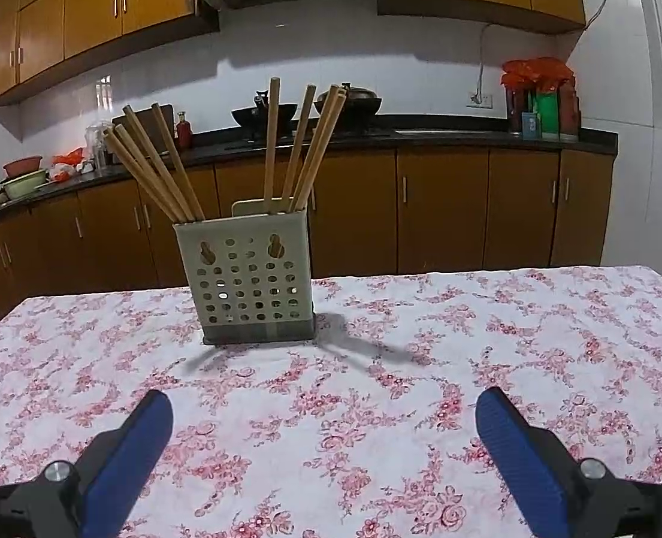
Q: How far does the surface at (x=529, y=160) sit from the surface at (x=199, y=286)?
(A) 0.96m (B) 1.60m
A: (B)
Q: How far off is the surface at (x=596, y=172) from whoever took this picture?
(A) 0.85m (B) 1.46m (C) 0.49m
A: (B)
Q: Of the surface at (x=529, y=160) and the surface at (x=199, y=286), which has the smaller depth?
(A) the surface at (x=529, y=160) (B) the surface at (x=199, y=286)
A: (B)
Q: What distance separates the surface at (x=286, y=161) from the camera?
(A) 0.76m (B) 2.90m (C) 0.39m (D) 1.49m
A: (D)
